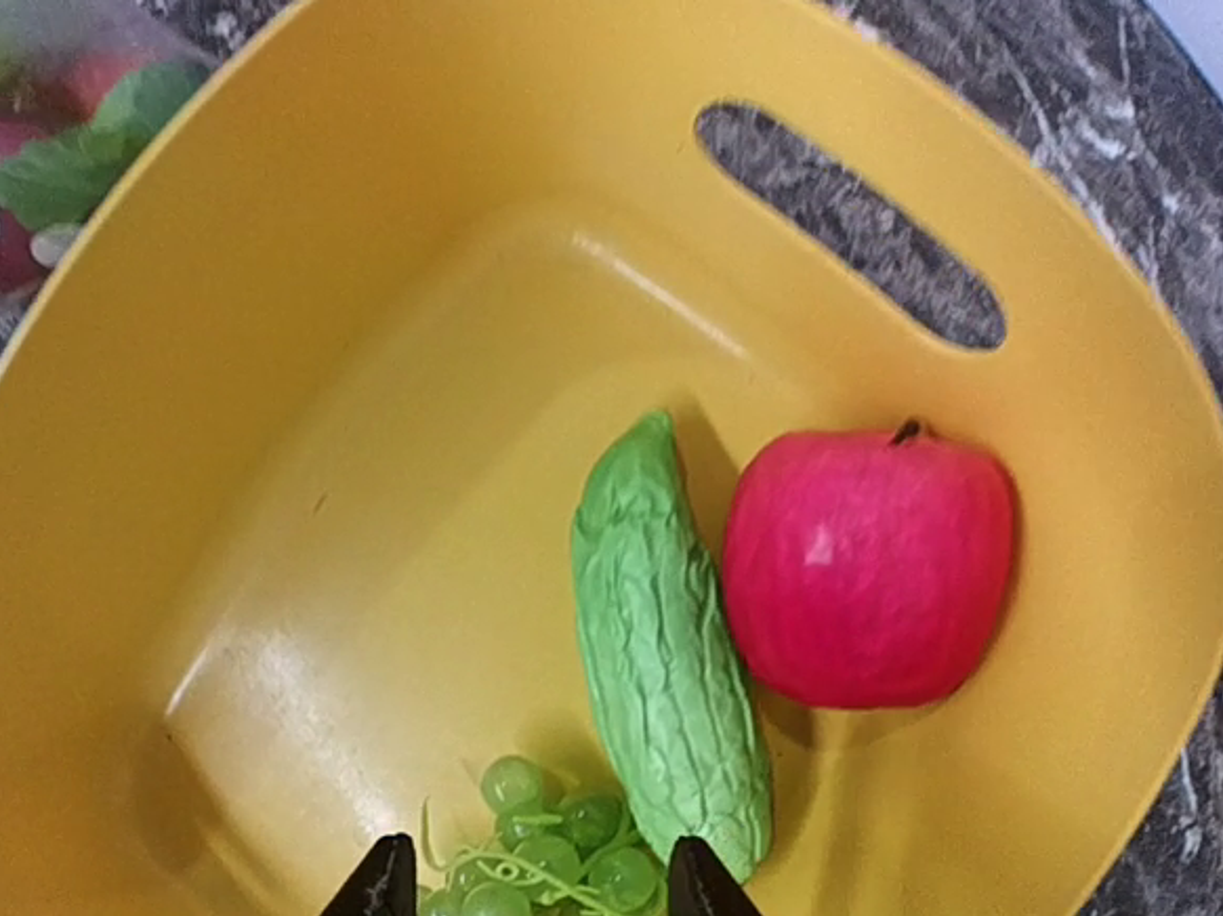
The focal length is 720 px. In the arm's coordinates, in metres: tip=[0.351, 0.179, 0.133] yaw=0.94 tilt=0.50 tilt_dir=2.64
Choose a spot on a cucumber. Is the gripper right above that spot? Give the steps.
Cucumber: pixel (673, 713)
Where the gripper would land: (570, 697)
Offset right in the picture ≈ 0.026 m
Offset up in the picture ≈ 0.005 m (measured parallel to the ground, though from here the point appears below the landing spot)
Picture right, in the arm's axes = (cos(yaw), sin(yaw)) = (cos(0.94), sin(0.94)) = (0.590, 0.808)
Picture up, in the arm's axes = (-sin(yaw), cos(yaw)) = (-0.808, 0.590)
Move = offset right × picture right + offset up × picture up = 0.026 × (0.590, 0.808) + 0.005 × (-0.808, 0.590) = (0.011, 0.024) m
Goal = tip + move = (0.351, 0.179) + (0.011, 0.024) = (0.362, 0.203) m
Distance to move = √(0.011² + 0.024²) = 0.026 m
Lined up (within 0.02 m)? 0.026 ≥ 0.02, so no
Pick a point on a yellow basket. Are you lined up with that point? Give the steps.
Yellow basket: pixel (234, 599)
Where the gripper would land: (570, 697)
Offset right in the picture ≈ -0.110 m
Offset up in the picture ≈ 0.027 m
Picture right, in the arm's axes = (cos(yaw), sin(yaw)) = (cos(0.94), sin(0.94)) = (0.590, 0.808)
Picture up, in the arm's axes = (-sin(yaw), cos(yaw)) = (-0.808, 0.590)
Move = offset right × picture right + offset up × picture up = -0.110 × (0.590, 0.808) + 0.027 × (-0.808, 0.590) = (-0.087, -0.073) m
Goal = tip + move = (0.351, 0.179) + (-0.087, -0.073) = (0.264, 0.106) m
Distance to move = √((-0.087)² + (-0.073)²) = 0.114 m
Lined up (within 0.02 m)? 0.114 ≥ 0.02, so no
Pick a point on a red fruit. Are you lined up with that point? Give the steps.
Red fruit: pixel (868, 545)
Where the gripper would land: (570, 697)
Offset right in the picture ≈ 0.064 m
Offset up in the picture ≈ 0.046 m
Picture right, in the arm's axes = (cos(yaw), sin(yaw)) = (cos(0.94), sin(0.94)) = (0.590, 0.808)
Picture up, in the arm's axes = (-sin(yaw), cos(yaw)) = (-0.808, 0.590)
Move = offset right × picture right + offset up × picture up = 0.064 × (0.590, 0.808) + 0.046 × (-0.808, 0.590) = (0.001, 0.079) m
Goal = tip + move = (0.351, 0.179) + (0.001, 0.079) = (0.352, 0.258) m
Distance to move = √(0.001² + 0.079²) = 0.079 m
Lined up (within 0.02 m)? 0.079 ≥ 0.02, so no
